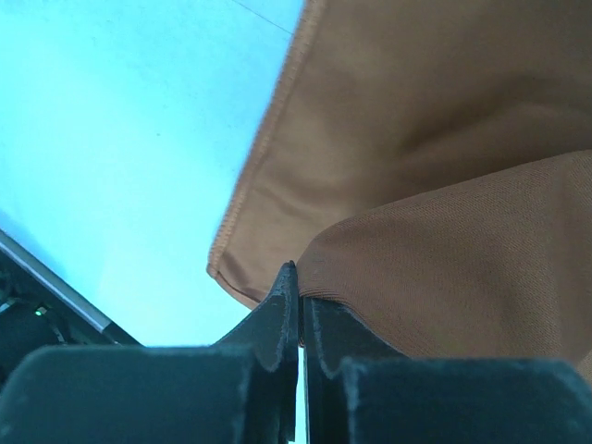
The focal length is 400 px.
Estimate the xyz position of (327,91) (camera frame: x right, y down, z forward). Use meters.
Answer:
(0.013, -0.055, 0.167)

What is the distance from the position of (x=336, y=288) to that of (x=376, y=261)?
0.02m

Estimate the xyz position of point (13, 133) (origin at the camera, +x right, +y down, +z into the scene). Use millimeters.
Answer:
(-201, -63, 285)

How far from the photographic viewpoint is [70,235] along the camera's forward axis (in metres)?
0.32

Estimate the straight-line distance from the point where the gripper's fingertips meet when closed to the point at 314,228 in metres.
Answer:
0.06

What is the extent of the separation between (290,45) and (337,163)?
5.4cm

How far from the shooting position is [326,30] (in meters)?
0.15

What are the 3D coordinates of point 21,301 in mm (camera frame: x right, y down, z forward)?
(-263, 76, 385)

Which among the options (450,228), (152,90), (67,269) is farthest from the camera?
(67,269)

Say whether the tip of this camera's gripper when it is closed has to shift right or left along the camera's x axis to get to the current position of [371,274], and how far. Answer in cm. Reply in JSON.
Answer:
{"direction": "right", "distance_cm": 2.1}

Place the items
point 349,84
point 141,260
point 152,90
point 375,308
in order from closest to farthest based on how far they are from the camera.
point 375,308 < point 349,84 < point 152,90 < point 141,260

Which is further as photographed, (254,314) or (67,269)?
(67,269)

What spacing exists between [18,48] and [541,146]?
0.28 meters

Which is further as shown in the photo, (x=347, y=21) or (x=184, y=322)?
(x=184, y=322)

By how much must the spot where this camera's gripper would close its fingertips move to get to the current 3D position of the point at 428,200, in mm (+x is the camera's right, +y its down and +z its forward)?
(44, -24, -13)

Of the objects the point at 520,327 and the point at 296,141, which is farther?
the point at 296,141

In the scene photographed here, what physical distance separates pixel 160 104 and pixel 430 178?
143 mm

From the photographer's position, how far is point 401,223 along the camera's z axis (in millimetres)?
132

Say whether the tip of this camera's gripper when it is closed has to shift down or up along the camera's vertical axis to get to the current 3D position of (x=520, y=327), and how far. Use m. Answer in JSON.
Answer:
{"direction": "down", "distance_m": 0.021}

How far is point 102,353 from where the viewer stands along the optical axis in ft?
0.11

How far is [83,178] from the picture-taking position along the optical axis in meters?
0.28

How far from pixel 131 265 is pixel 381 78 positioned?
9.23 inches

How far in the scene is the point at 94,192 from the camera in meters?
0.28

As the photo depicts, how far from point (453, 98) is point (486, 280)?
6.8 centimetres

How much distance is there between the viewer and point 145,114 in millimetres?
220

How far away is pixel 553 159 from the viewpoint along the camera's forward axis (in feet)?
0.45

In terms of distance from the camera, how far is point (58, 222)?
0.32 m
